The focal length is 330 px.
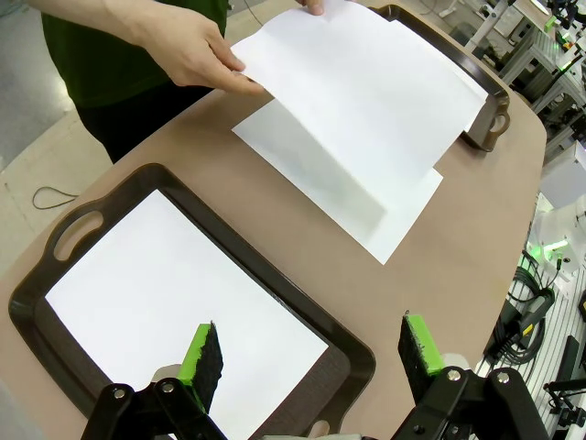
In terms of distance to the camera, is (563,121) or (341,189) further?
(563,121)

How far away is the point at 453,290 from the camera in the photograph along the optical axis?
0.46 meters

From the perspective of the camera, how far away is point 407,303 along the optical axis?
439mm

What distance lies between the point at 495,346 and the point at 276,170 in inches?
23.27

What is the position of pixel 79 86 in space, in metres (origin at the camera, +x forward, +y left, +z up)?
(0.462, 0.374, 0.242)

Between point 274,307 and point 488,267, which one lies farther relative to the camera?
point 488,267

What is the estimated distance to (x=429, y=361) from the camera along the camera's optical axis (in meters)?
0.10

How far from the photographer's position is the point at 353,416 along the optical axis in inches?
14.44

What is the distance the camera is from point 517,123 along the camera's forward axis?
2.237ft

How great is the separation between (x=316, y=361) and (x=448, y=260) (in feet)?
0.86

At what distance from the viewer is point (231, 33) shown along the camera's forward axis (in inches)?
69.04

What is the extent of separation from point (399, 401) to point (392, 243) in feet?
0.74

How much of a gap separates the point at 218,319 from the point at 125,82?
43.5 centimetres

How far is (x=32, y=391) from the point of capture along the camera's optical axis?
28.2 centimetres

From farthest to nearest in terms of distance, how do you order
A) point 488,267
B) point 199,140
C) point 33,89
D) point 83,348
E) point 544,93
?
1. point 544,93
2. point 33,89
3. point 488,267
4. point 199,140
5. point 83,348

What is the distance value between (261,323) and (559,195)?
169.3 centimetres

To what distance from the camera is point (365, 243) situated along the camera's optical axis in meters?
0.46

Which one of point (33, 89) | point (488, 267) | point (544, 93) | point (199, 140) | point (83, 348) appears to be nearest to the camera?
point (83, 348)

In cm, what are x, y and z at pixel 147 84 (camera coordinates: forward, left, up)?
(53.4, 26.5, 25.6)

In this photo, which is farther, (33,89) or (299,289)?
(33,89)

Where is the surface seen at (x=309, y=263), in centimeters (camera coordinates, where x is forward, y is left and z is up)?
(42.8, -2.2, -5.1)

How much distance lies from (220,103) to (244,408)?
17.03 inches

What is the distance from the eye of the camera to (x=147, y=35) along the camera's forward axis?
0.28 metres
